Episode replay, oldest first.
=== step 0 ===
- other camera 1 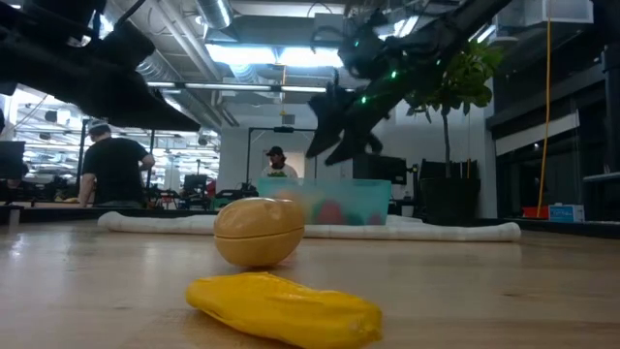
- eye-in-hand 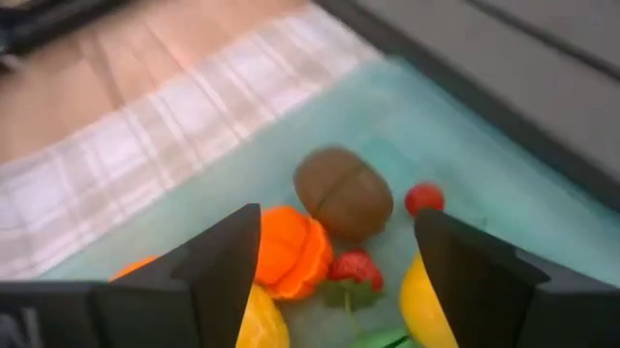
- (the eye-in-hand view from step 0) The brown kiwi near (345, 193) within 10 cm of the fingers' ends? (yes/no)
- Yes
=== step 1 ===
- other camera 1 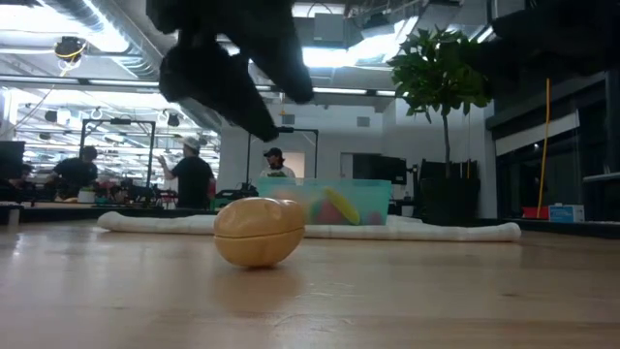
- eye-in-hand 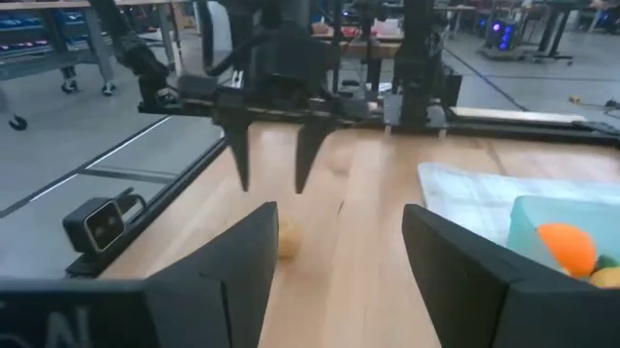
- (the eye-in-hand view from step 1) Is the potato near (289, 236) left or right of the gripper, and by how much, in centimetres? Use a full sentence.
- The off-center distance of the potato near (289, 236) from the gripper centerline is 3.2 cm to the left.
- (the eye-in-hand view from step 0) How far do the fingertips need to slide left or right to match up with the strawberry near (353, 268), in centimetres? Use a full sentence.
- With respect to the gripper tips, the lateral displacement of the strawberry near (353, 268) is 1.6 cm to the right.
